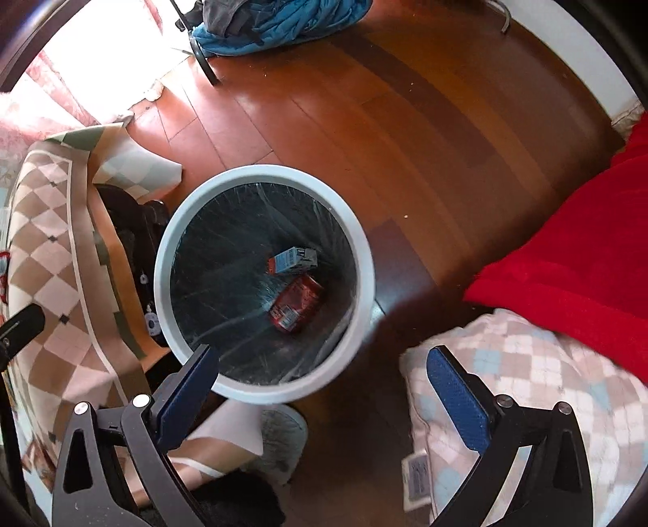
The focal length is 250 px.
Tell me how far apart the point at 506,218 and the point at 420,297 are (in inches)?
11.77

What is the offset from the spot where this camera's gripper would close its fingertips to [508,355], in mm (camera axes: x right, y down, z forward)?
(151, 29, 24)

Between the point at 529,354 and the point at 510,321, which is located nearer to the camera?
the point at 529,354

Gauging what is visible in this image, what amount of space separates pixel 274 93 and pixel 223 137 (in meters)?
0.19

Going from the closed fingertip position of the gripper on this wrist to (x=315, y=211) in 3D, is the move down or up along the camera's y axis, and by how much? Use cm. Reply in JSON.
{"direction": "up", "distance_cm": 10.7}

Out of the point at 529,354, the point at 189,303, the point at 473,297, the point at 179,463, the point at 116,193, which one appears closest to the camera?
the point at 529,354

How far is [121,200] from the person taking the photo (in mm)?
421

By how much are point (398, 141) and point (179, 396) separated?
0.61 meters

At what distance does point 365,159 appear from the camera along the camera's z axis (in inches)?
20.27

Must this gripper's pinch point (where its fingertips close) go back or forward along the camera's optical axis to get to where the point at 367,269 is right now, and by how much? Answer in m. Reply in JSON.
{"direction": "forward", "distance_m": 0.094}

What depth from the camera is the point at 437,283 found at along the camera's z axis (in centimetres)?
48.0

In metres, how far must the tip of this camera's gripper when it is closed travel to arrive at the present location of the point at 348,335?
0.10

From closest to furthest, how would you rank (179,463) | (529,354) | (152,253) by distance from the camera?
(529,354), (179,463), (152,253)

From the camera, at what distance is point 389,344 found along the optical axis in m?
0.49

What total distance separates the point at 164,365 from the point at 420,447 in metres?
0.37

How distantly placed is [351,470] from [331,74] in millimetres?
1058

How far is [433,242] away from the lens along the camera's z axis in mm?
486

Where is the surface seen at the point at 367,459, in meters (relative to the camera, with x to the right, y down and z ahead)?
(0.109, 0.442, 0.472)

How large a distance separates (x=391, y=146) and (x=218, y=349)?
0.54 metres

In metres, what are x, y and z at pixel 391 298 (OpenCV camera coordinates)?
(0.141, 0.048, 0.491)

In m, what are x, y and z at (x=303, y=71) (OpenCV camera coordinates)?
(-0.054, -0.603, 0.556)

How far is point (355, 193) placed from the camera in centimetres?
51.3

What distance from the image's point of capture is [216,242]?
32.6 cm

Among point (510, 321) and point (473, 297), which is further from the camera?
point (473, 297)

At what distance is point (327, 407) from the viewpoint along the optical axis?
49.2 cm

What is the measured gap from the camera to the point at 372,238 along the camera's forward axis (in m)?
0.50

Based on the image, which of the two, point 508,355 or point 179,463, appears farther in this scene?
point 179,463
